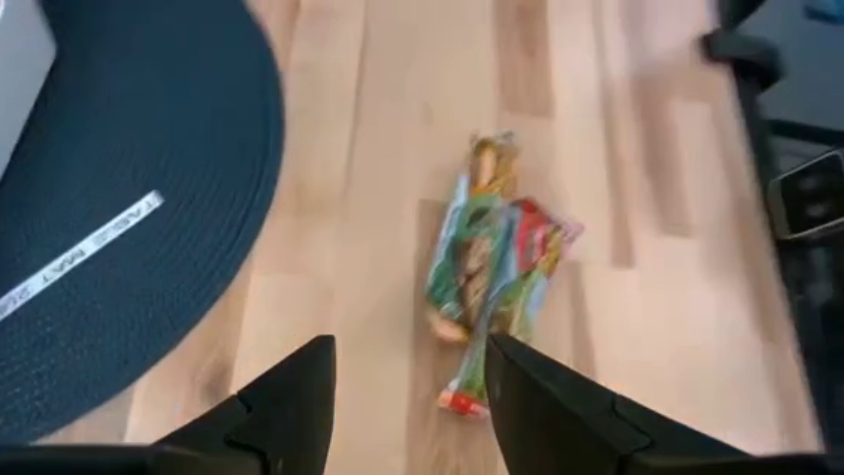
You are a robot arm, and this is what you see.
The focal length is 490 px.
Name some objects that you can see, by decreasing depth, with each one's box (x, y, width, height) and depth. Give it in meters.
black electronic device: [768, 149, 76, 90], 0.292 m
colorful snack packet: [439, 199, 142, 218], 0.261 m
colorful snack packet: [426, 136, 91, 206], 0.255 m

